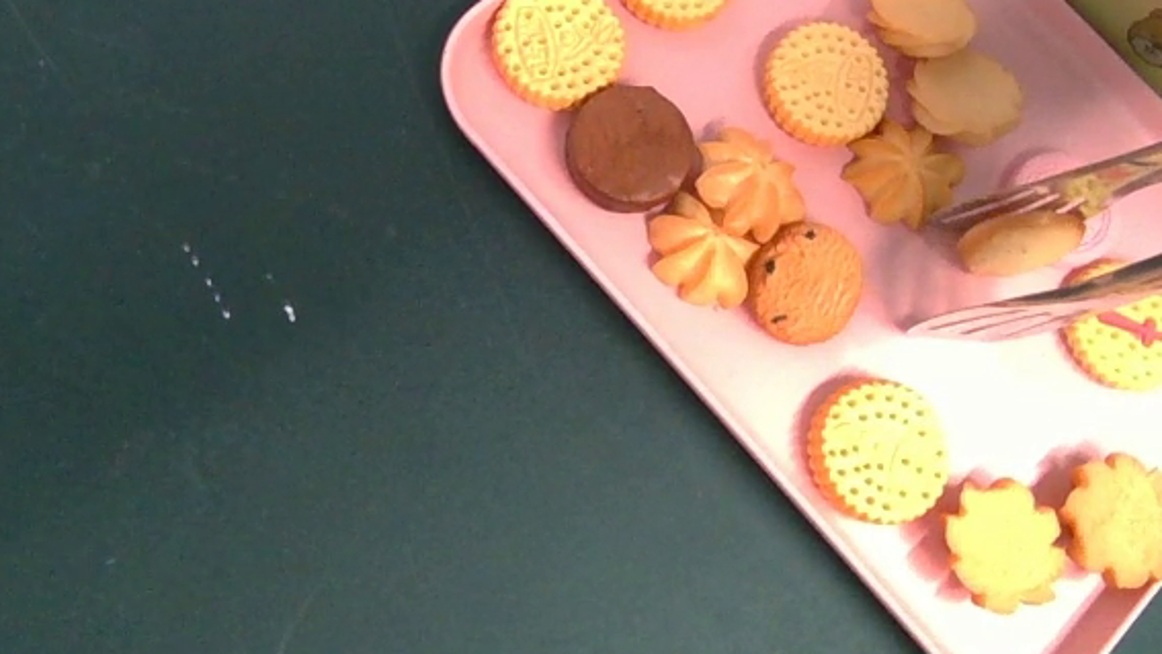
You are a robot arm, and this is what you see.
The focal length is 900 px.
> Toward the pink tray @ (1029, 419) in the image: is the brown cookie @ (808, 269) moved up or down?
down
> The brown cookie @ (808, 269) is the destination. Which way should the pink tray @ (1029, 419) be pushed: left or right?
left
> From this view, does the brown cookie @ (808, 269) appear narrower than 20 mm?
no
